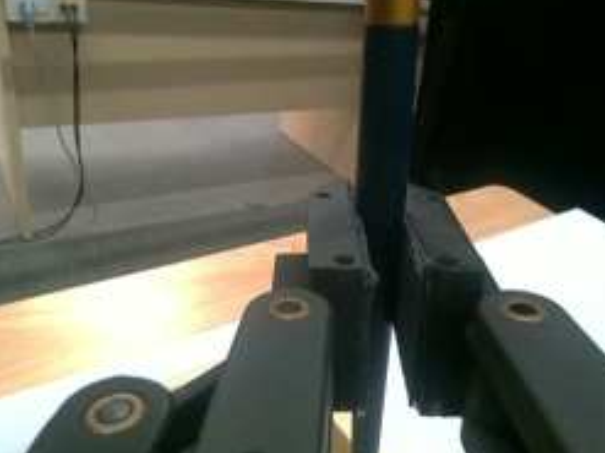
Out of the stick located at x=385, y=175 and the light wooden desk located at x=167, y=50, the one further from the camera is the light wooden desk.
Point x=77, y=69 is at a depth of 1.4 m.
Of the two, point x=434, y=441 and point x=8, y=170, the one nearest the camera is point x=434, y=441.
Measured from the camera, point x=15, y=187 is 1.5 m away.
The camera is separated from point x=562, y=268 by 0.5 m.
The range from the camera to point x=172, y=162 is 2.1 m.
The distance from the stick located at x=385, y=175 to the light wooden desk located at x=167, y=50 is 1.5 m.
